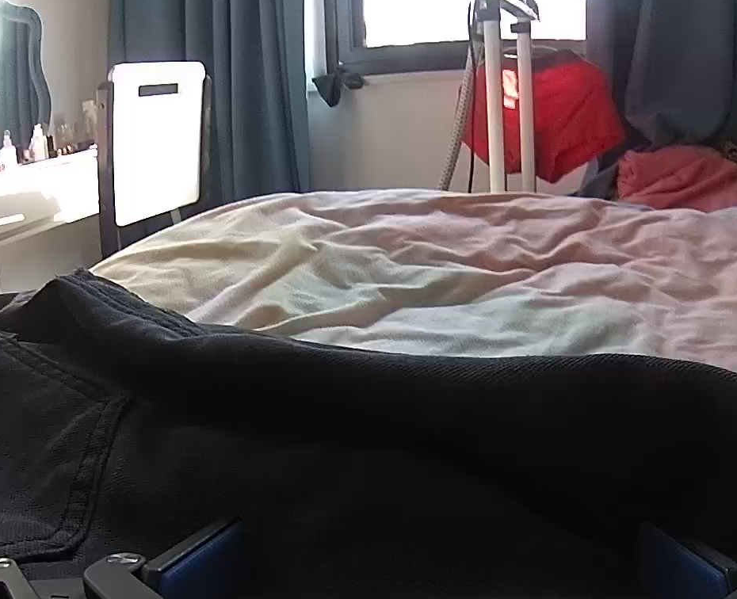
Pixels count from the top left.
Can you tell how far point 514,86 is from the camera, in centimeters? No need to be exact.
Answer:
126 cm.
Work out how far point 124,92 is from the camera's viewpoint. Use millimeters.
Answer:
1124 mm.
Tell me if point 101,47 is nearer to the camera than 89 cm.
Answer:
No.
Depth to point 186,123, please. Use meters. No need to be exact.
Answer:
1.35 m.
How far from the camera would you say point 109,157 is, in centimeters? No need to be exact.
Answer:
115 cm.
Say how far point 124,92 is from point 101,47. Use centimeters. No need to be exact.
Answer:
94 cm.
